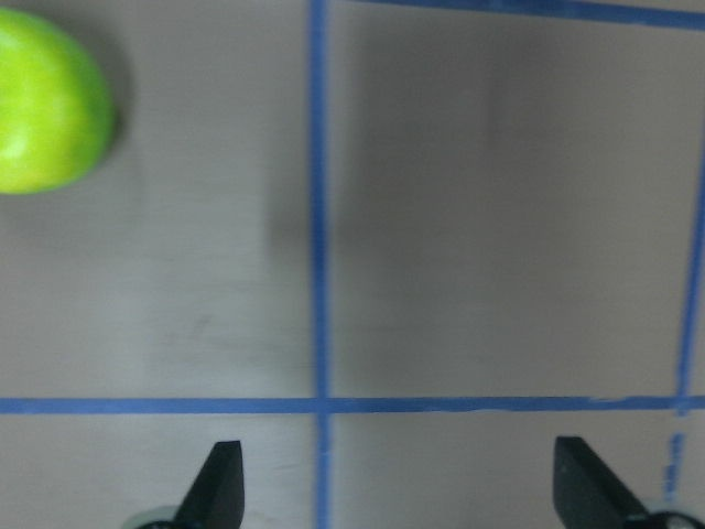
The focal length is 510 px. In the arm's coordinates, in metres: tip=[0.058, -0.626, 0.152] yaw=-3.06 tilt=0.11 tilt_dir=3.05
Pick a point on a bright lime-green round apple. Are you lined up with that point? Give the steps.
Bright lime-green round apple: at (57, 110)
Going straight down, the gripper lands at: (349, 327)
Error right in the image ≈ -0.140 m
Error up in the image ≈ 0.124 m
Image right, in the arm's axes = (cos(yaw), sin(yaw)) = (cos(-3.06), sin(-3.06)) = (-0.997, -0.082)
Image up, in the arm's axes = (-sin(yaw), cos(yaw)) = (0.082, -0.997)
Move = error right × image right + error up × image up = -0.140 × (-0.997, -0.082) + 0.124 × (0.082, -0.997) = (0.150, -0.112) m
Goal = tip + move = (0.058, -0.626) + (0.150, -0.112) = (0.208, -0.738) m
Distance to move = √(0.150² + (-0.112)²) = 0.187 m
Lined up (within 0.02 m)? 0.187 ≥ 0.02, so no
